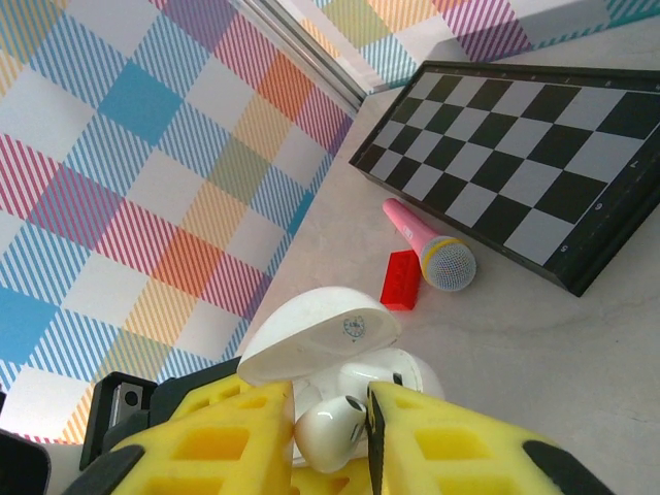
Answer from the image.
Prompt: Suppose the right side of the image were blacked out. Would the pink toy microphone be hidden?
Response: yes

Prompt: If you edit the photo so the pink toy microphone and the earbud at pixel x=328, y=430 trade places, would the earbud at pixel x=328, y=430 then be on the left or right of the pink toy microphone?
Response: right

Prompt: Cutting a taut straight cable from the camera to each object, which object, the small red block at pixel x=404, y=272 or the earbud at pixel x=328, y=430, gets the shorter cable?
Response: the earbud

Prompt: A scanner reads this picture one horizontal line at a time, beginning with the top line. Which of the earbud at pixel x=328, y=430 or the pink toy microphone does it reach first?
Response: the pink toy microphone

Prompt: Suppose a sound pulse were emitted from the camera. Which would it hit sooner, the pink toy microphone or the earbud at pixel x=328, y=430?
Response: the earbud

